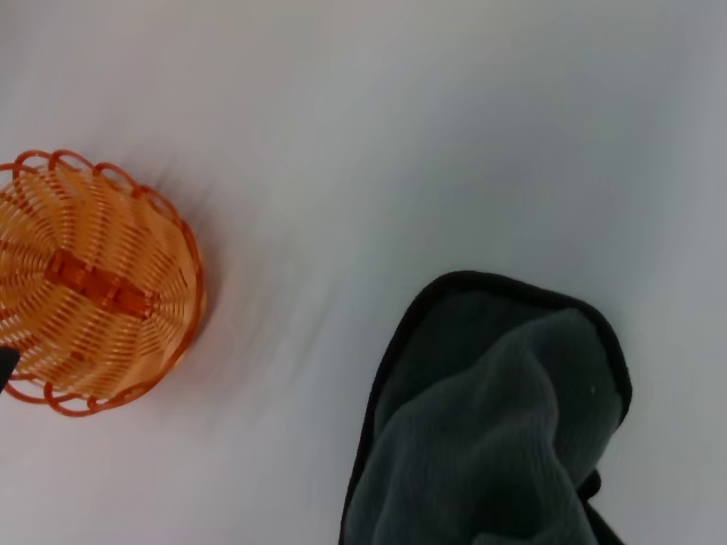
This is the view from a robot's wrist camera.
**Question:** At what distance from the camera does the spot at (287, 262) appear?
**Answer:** Roughly 36.5 centimetres

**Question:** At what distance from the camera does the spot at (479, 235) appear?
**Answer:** Roughly 35.4 centimetres

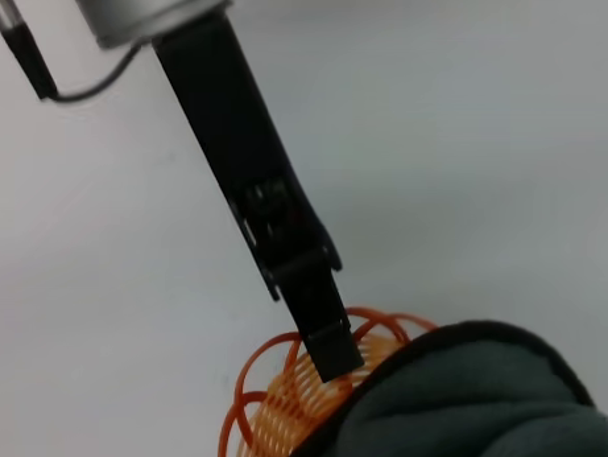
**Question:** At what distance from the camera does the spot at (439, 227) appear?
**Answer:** Roughly 43.7 centimetres

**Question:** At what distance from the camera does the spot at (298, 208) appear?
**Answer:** Roughly 24.1 centimetres

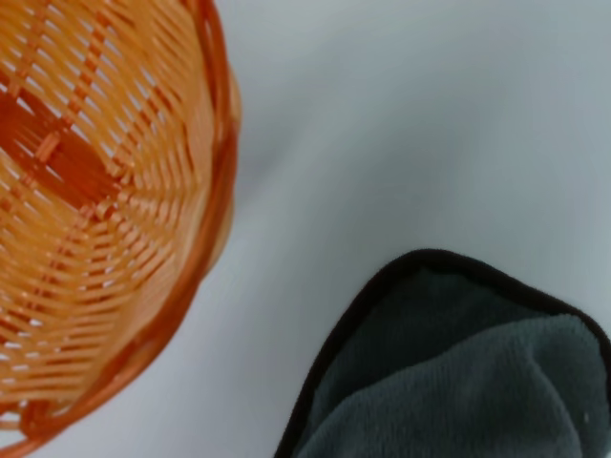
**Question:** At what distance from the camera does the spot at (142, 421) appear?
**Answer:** Roughly 26.7 centimetres

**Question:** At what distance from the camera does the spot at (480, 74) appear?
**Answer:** Roughly 27.5 centimetres

